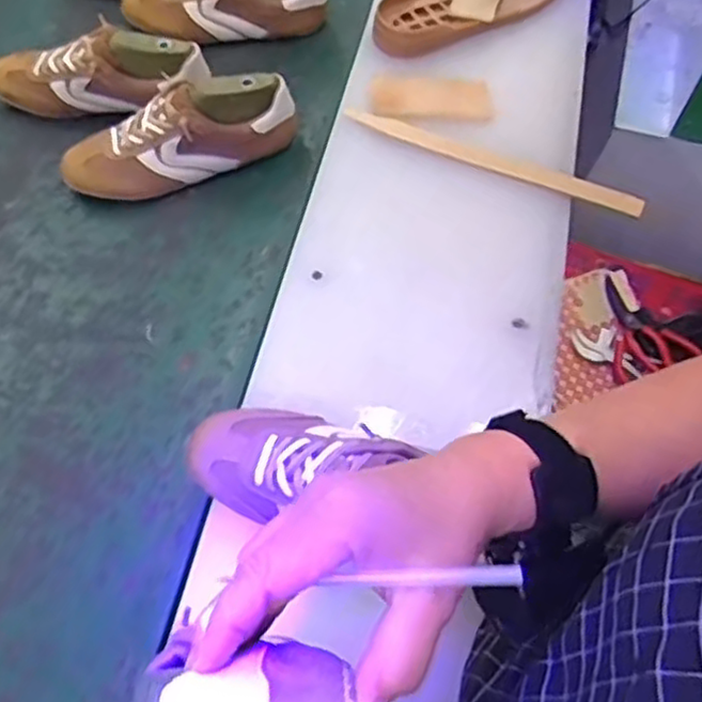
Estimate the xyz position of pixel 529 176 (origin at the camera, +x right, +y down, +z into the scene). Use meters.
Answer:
(0.174, -0.171, 0.716)

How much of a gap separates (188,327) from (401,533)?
17.56 inches

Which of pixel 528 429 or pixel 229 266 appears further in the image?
pixel 229 266

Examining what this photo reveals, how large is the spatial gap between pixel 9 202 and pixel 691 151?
0.792 meters

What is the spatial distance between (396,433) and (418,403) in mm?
31

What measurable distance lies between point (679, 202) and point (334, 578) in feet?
2.581

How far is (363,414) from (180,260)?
0.275m

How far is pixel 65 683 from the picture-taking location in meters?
0.559

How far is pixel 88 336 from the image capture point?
699 millimetres

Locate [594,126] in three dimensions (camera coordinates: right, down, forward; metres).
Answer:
(0.291, -0.269, 0.874)

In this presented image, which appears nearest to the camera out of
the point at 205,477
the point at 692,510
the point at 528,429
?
the point at 692,510

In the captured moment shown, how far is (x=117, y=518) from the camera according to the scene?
0.611 m

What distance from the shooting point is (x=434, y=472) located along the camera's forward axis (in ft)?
1.122

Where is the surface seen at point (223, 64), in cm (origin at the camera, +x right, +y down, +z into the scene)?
(-16.2, -36.4, 90.2)

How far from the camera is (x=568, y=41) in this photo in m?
0.832

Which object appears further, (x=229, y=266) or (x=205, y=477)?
(x=229, y=266)

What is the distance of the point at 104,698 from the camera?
0.551 meters

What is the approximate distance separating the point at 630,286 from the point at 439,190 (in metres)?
0.402

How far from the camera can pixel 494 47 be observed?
798mm

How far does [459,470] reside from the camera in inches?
13.59

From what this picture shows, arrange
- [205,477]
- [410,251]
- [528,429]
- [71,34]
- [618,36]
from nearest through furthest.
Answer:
1. [528,429]
2. [205,477]
3. [410,251]
4. [71,34]
5. [618,36]

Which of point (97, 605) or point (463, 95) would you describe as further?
point (463, 95)

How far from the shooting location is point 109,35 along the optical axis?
0.759m
